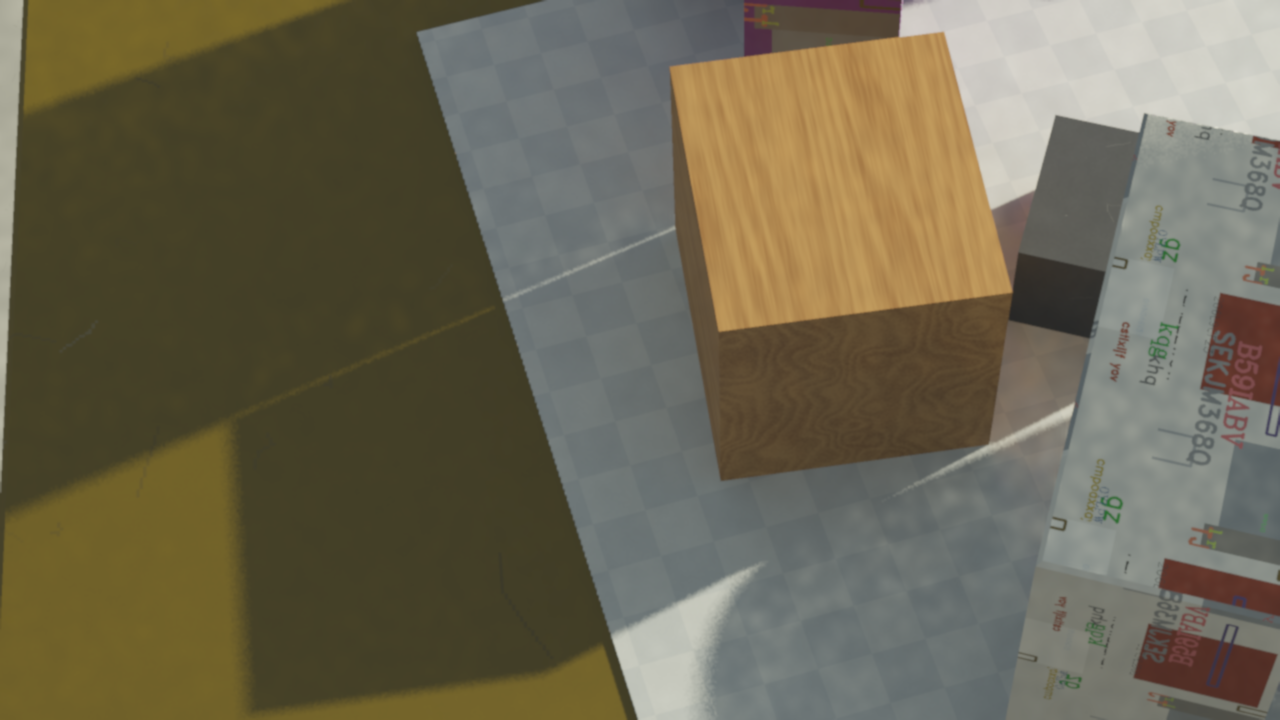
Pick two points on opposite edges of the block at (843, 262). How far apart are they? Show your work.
Physical span ≈ 9.6 cm
Opposite edges: (814, 48), (870, 460)
Span in the image = √((870 − 814)² + (460 − 48)²) = 416 px
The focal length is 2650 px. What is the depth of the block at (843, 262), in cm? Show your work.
Distance from the camera = focal length × physical span / span in the image = 2650 × 9.6 / 416 = 61.2 cm
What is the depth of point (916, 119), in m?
0.592
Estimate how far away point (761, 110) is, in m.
0.595
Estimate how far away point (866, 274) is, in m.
0.570
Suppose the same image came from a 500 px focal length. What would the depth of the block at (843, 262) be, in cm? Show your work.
Distance from the camera = focal length × physical span / span in the image = 500 × 9.6 / 416 = 11.5 cm
